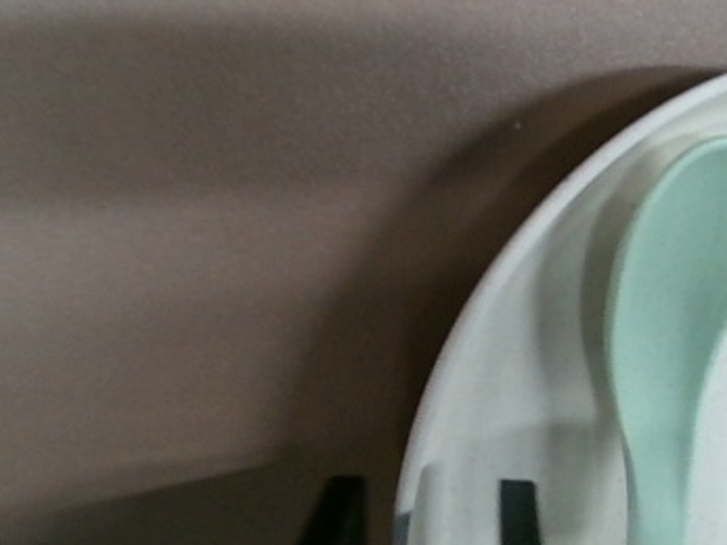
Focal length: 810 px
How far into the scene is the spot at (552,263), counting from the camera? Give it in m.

About 0.170m.

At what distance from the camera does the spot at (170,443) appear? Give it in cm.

It's 15.9cm away.

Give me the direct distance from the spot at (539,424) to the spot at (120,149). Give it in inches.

~4.0in

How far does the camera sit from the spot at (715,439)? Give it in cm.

Close to 19.5cm.

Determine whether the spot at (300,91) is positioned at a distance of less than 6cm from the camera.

No.

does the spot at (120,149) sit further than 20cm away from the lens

No.

